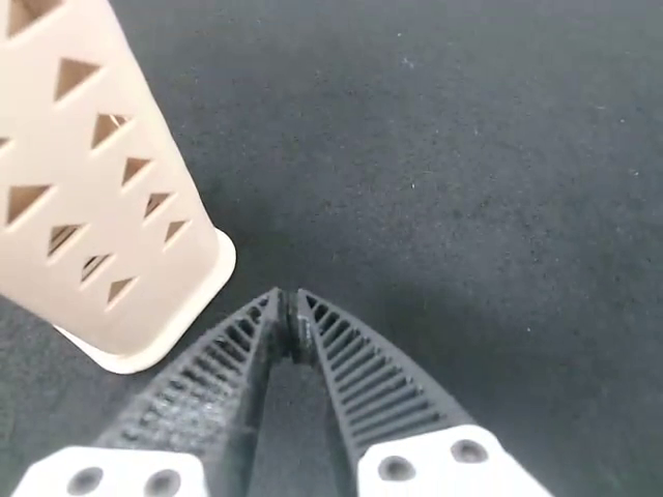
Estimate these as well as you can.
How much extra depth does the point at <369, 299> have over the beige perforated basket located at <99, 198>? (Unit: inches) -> Around 2.4 inches
